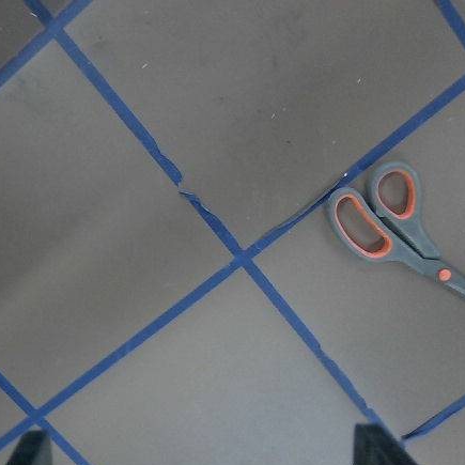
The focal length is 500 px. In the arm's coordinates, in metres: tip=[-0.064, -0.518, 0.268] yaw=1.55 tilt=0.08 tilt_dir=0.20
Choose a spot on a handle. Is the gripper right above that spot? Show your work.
Handle: pixel (403, 219)
Where the gripper would land: (172, 267)
Offset right in the image: about 0.191 m
Offset up in the image: about 0.037 m
Image right, in the arm's axes = (cos(yaw), sin(yaw)) = (cos(1.55), sin(1.55)) = (0.021, 1.000)
Image up, in the arm's axes = (-sin(yaw), cos(yaw)) = (-1.000, 0.021)
Move = offset right * image right + offset up * image up = 0.191 * (0.021, 1.000) + 0.037 * (-1.000, 0.021) = (-0.033, 0.192) m
New position = tip + move = (-0.064, -0.518) + (-0.033, 0.192) = (-0.097, -0.326) m
Length of the move = sqrt((-0.033)^2 + 0.192^2) = 0.195 m
Lined up (within 0.02 m)? 0.195 >= 0.02, so no
